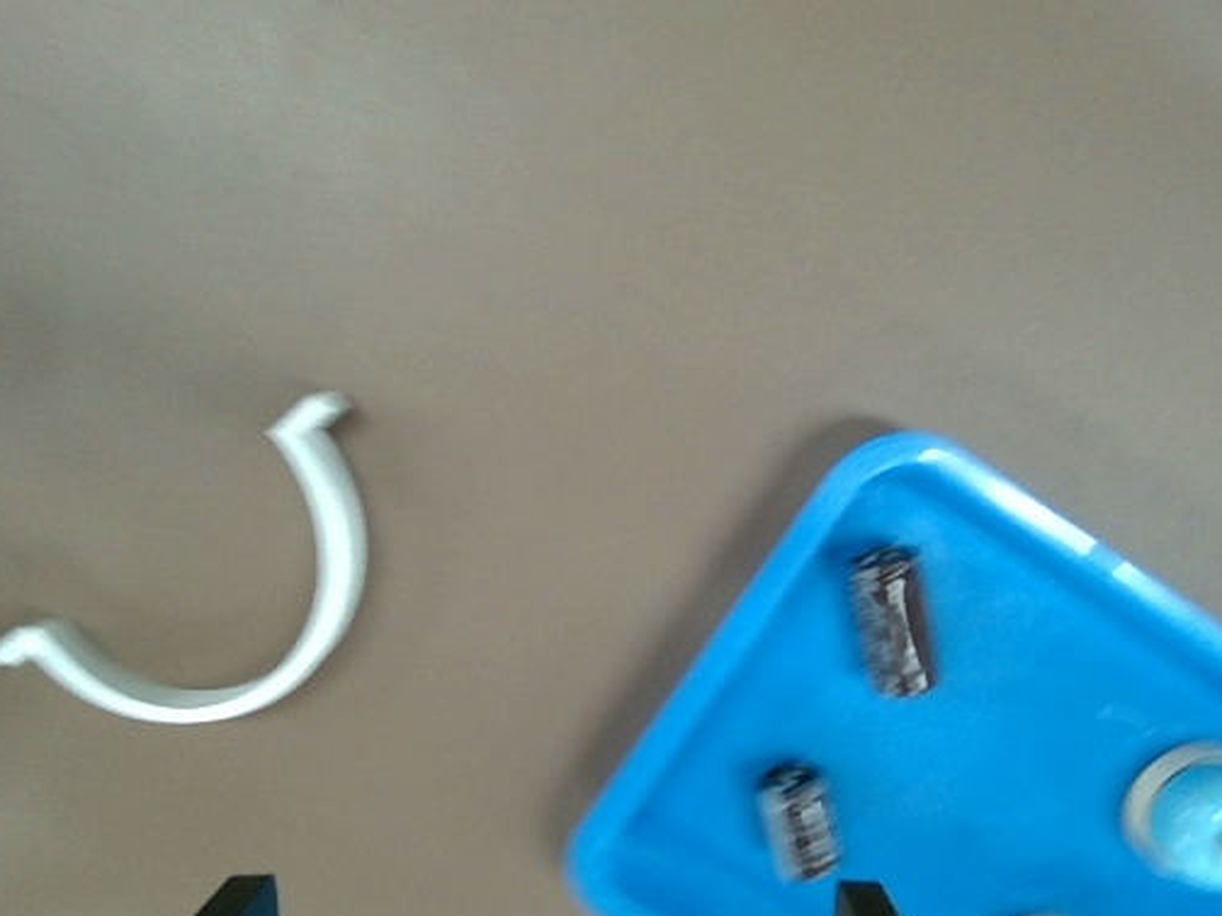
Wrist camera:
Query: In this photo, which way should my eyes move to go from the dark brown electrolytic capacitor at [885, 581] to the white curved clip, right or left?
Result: left
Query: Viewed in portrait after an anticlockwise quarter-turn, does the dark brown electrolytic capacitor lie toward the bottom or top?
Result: top
